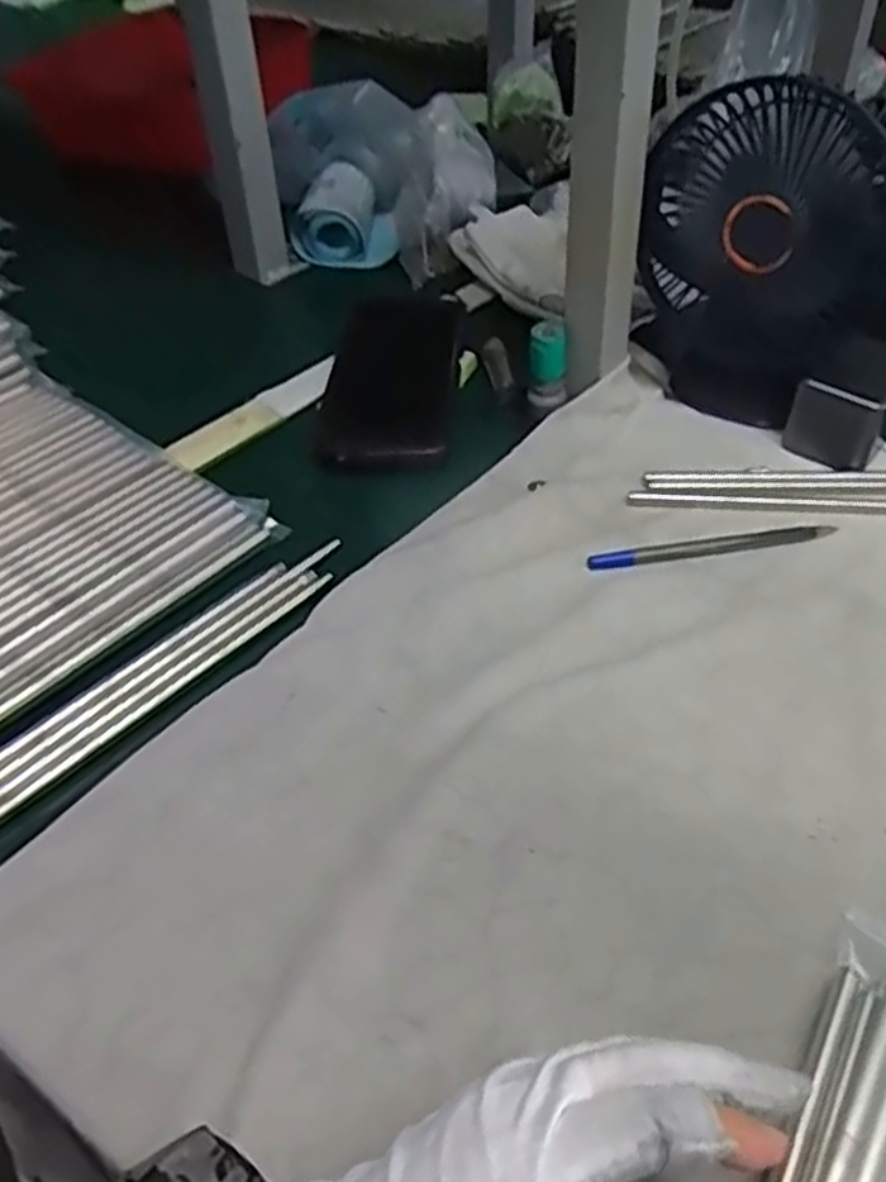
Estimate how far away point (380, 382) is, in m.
0.58
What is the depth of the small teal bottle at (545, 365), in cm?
56.3
